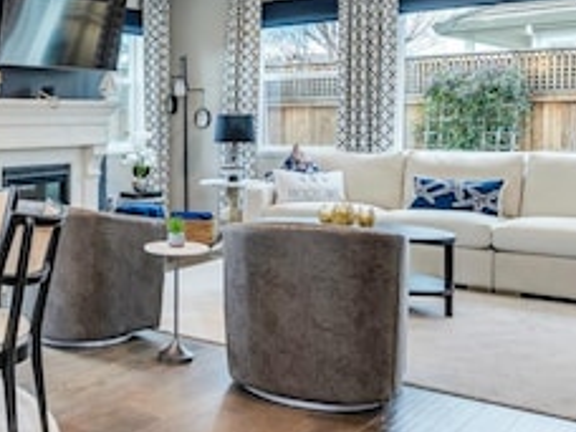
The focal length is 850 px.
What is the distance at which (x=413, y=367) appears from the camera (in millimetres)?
4452

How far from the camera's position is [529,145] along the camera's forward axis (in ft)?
25.6

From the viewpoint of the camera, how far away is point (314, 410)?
3.70 meters

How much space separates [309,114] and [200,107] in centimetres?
114

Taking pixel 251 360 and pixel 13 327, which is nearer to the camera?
pixel 13 327

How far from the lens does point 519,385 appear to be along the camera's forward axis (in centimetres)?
426

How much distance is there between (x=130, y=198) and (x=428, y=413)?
484 centimetres

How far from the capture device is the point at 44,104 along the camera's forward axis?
6.58 m

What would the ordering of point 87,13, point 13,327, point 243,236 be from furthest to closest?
1. point 87,13
2. point 243,236
3. point 13,327

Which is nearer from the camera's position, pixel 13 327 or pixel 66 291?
pixel 13 327

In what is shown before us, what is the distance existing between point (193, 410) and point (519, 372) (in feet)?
5.62

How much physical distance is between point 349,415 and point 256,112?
5329mm

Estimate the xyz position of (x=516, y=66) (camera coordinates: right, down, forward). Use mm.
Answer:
(1834, -1245, 7772)

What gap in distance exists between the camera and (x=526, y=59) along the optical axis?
7741 millimetres

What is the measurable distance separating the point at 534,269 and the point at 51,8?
13.2 feet

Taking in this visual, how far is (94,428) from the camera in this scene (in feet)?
10.9

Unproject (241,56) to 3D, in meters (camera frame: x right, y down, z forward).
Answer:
(-0.49, -1.58, 8.60)

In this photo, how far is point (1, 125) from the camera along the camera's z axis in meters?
6.22

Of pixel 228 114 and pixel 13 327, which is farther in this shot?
pixel 228 114

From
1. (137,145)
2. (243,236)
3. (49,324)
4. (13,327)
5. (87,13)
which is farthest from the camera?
(137,145)

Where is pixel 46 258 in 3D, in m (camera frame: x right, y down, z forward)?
(-0.87, 0.16, 3.00)

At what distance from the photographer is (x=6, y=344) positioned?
2719 mm

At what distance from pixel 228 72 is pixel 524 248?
11.7ft
